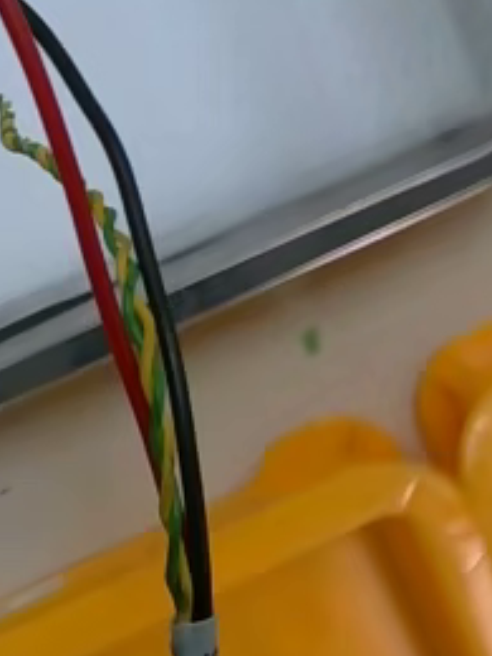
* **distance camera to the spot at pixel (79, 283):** 30 centimeters
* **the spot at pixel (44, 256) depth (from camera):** 30 centimeters
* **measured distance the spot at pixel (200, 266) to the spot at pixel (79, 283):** 4 centimeters
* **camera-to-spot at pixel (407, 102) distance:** 31 centimeters
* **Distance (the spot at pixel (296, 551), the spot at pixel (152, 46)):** 15 centimeters
